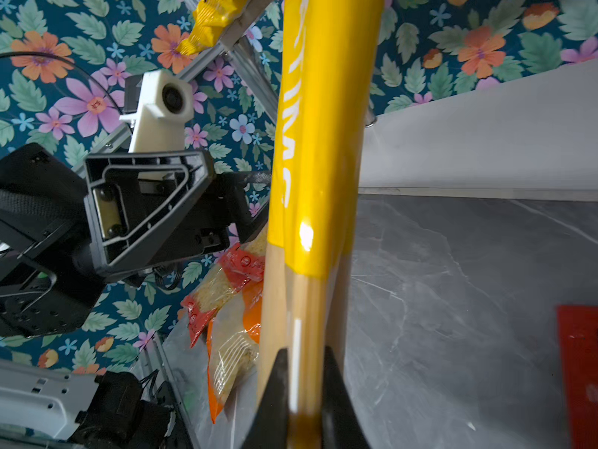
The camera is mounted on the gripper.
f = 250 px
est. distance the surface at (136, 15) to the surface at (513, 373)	959 millimetres
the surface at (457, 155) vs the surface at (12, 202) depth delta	155 millimetres
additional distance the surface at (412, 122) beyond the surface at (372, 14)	387 millimetres
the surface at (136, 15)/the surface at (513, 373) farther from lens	The surface at (136, 15)
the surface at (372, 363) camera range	315 millimetres
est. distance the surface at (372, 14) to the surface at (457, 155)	342 millimetres
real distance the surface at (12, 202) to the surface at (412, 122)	513 millimetres
